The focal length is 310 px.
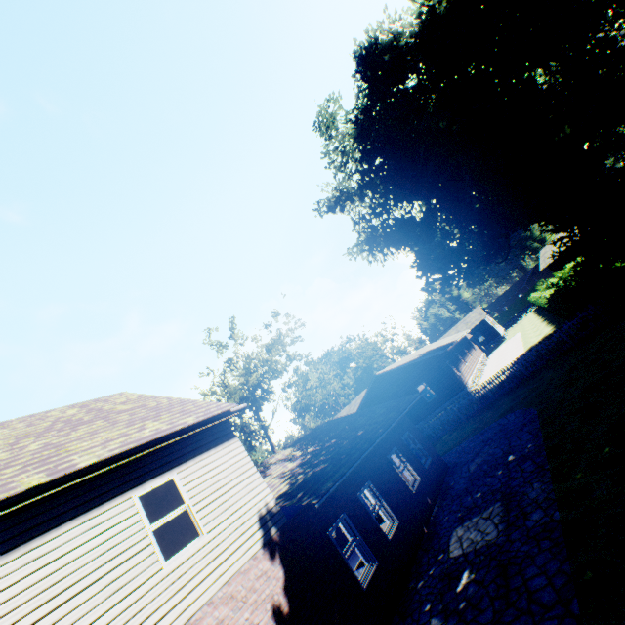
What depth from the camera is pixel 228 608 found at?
6285 millimetres

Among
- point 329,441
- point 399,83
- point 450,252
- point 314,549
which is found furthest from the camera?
point 450,252

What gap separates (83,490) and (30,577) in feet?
4.57

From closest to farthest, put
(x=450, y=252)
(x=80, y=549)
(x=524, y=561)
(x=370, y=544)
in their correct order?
(x=80, y=549), (x=524, y=561), (x=370, y=544), (x=450, y=252)

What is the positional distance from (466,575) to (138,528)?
7.68 m

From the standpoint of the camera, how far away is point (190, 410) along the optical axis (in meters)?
9.67

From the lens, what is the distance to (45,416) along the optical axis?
34.9 feet

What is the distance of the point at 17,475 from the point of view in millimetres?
6148

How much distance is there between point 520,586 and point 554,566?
0.78 m

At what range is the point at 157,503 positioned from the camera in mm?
11430

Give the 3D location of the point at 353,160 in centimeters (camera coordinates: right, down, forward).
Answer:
(421, -1578, 3247)

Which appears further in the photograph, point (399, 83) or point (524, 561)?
point (399, 83)

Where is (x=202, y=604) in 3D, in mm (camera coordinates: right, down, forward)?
(-2141, 5700, 6090)

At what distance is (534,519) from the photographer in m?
7.62

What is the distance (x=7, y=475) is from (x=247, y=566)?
17.4 ft

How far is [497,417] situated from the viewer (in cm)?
1694

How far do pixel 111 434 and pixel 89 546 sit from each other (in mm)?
2892

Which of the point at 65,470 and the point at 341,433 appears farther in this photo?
the point at 341,433

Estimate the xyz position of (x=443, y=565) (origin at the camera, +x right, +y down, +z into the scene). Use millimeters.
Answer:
(3638, 7020, 8656)

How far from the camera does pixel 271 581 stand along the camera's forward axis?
712 centimetres

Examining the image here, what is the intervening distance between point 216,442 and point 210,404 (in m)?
1.68

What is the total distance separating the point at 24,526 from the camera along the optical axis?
5398 mm

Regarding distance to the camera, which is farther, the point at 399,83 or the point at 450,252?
the point at 450,252
